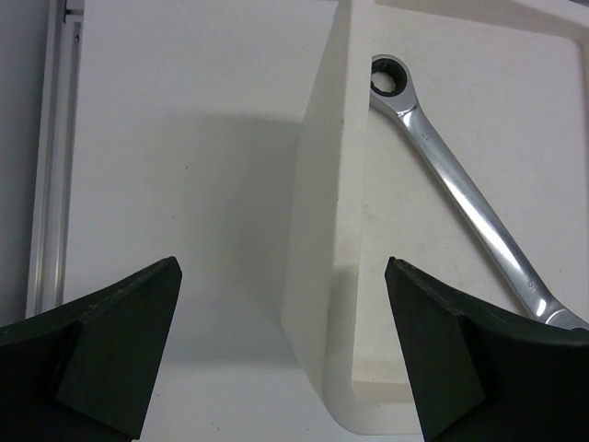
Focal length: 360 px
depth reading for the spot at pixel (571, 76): 24.6 cm.
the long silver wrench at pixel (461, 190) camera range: 22.1 cm.
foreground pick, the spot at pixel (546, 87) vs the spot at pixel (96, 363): The spot at pixel (96, 363).
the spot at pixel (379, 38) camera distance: 23.1 cm.
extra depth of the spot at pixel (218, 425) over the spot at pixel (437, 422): 30.2 cm.
